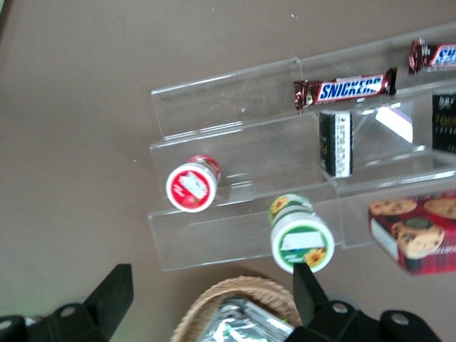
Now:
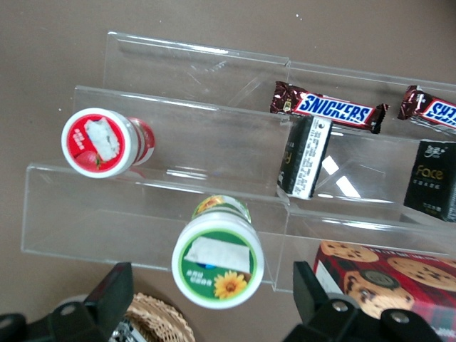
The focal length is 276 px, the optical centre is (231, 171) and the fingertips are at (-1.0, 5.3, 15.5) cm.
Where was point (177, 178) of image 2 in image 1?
[242, 186]
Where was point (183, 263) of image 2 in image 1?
[281, 252]
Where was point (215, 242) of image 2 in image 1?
[297, 234]
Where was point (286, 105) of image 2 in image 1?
[308, 99]
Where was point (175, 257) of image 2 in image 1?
[275, 251]
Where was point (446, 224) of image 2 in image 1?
out of view
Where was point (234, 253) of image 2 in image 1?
[311, 237]
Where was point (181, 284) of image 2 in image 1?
[284, 265]
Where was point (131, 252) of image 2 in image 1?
[234, 251]
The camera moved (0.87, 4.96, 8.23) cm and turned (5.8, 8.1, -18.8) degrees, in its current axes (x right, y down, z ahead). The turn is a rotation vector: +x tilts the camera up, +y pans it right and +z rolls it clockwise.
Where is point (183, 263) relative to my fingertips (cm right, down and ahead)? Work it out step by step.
Same point in image 1: (281, 252)
Lens distortion: small
With the camera's turn undone = (281, 252) rotated by (-5.8, -8.1, 18.8) degrees = (209, 288)
Disparity in x = 209 − 183 = 26 px
Pixels from centre = 209 − 231 = -22 px
Depth = (focal length × move right − pixels from centre × move ahead) ÷ disparity = (276 × 0.87 − (-22) × 8.23) ÷ 26 = (240.12 − (-181.06)) ÷ 26 = 421.18 ÷ 26 = 16.2 cm
Right of the camera = (x − centre x) × depth ÷ focal length = (183 − 231) × 16.2 ÷ 276 = -2.8 cm
Down from the camera = (y − centre y) × depth ÷ focal length = (263 − 171) × 16.2 ÷ 276 = 5.4 cm
From the fingertips = (right, down, depth) − fingertips = (-2.8, 5.4, 16.2) − (-1.0, 5.3, 15.5) = (-1.8, 0.1, 0.7) cm
Is that point where the fingertips would close? maybe
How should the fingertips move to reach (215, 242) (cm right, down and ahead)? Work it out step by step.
Same point in image 1: (297, 234)
Lens distortion: small
With the camera's turn undone = (297, 234) rotated by (-5.8, -8.1, 18.8) degrees = (230, 274)
Disparity in y = 274 − 242 = 32 px
Pixels from centre = 274 − 171 = 103 px
Depth = (focal length × move down − pixels from centre × move ahead) ÷ disparity = (276 × 4.96 − 103 × 8.23) ÷ 32 = (1368.96 − 847.69) ÷ 32 = 521.27 ÷ 32 = 16.3 cm
Right of the camera = (x − centre x) × depth ÷ focal length = (215 − 231) × 16.3 ÷ 276 = -0.9 cm
Down from the camera = (y − centre y) × depth ÷ focal length = (242 − 171) × 16.3 ÷ 276 = 4.2 cm
From the fingertips = (right, down, depth) − fingertips = (-0.9, 4.2, 16.3) − (-1.0, 5.3, 15.5) = (0.1, -1.1, 0.8) cm
Is that point where the fingertips would close? maybe
